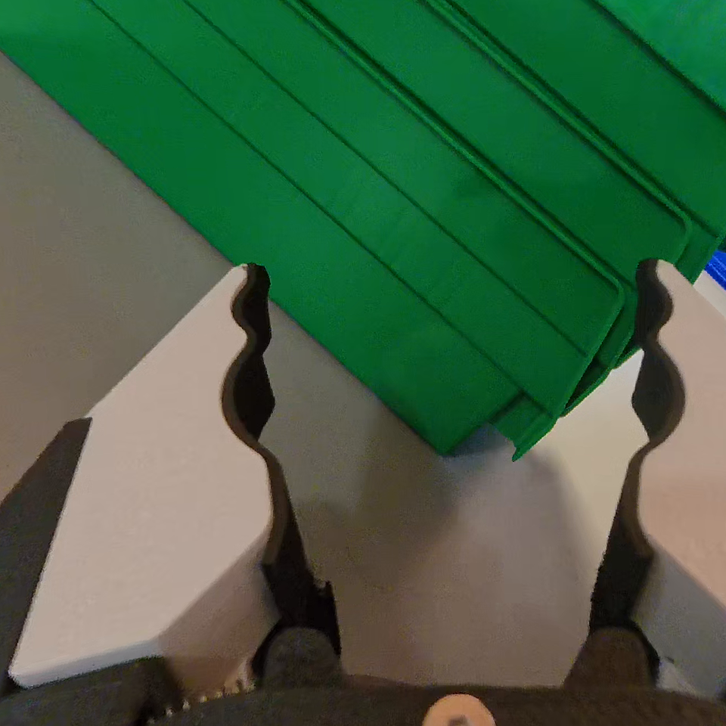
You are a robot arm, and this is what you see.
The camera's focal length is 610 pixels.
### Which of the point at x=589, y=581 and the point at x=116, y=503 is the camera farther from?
The point at x=589, y=581 is the farther one.

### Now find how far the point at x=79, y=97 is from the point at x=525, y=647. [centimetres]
Best guess: 26.4 centimeters.

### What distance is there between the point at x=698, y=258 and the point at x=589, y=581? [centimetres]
The distance is about 14.0 centimeters.

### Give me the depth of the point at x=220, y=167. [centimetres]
Somewhere near 23.1 centimeters.

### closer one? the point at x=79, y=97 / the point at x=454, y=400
The closer one is the point at x=454, y=400.

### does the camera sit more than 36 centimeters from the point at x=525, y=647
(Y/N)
N.

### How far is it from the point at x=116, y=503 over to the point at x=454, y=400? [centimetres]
It comes to 15.0 centimeters.

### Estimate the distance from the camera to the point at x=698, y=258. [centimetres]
15.0 centimeters.

